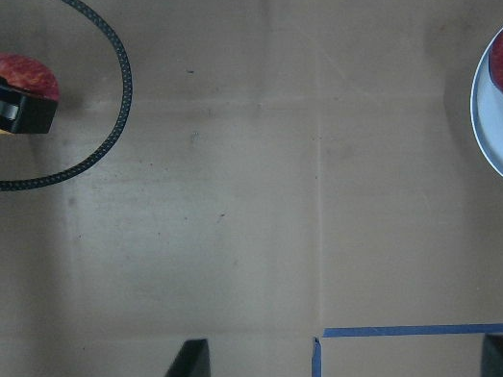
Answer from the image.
**Question:** Along the approach axis only, how far from the fingertips to the plate at (498,119)?
A. 621 millimetres B. 414 millimetres C. 277 millimetres
**Answer:** C. 277 millimetres

**Question:** In the gripper's frame, what is the left/right and up/down move toward the plate at (498,119)?
A. left by 165 millimetres / down by 95 millimetres B. right by 165 millimetres / up by 95 millimetres C. right by 165 millimetres / down by 95 millimetres D. left by 165 millimetres / up by 95 millimetres
**Answer:** B. right by 165 millimetres / up by 95 millimetres

